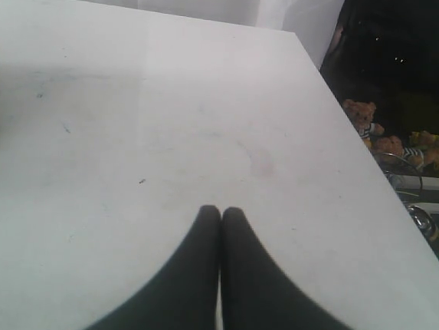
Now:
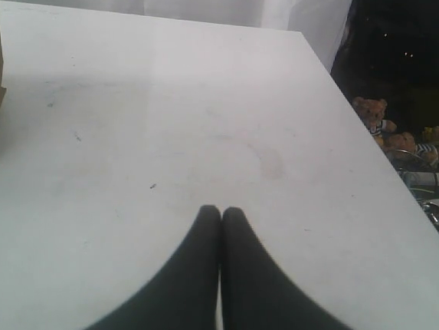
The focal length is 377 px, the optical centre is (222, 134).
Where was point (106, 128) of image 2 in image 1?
[96, 121]
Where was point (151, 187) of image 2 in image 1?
[140, 182]
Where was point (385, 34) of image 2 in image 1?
[377, 38]
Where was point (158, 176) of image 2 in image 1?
[148, 172]
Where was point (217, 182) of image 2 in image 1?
[207, 179]
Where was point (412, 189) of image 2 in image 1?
[398, 193]
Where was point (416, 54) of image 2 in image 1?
[407, 60]
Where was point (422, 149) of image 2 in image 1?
[409, 153]
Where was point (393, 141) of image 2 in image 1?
[380, 144]
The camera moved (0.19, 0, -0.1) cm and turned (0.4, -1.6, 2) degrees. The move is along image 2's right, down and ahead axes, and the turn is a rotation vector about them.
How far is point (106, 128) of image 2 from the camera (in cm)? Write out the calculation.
Match in image 1: (96, 121)
Lens distortion: small
Without the rotation = (96, 121) rotated by (-0.4, 1.6, -2) degrees = (107, 128)
Parallax in x = 107 - 106 = 1 px, too small to triangulate
Estimated depth ≈ 40.7 cm
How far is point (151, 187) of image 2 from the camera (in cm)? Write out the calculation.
Match in image 1: (140, 182)
Lens distortion: small
Without the rotation = (140, 182) rotated by (-0.4, 1.6, -2) degrees = (153, 187)
Parallax in x = 153 - 151 = 2 px, too small to triangulate
Estimated depth ≈ 34.5 cm
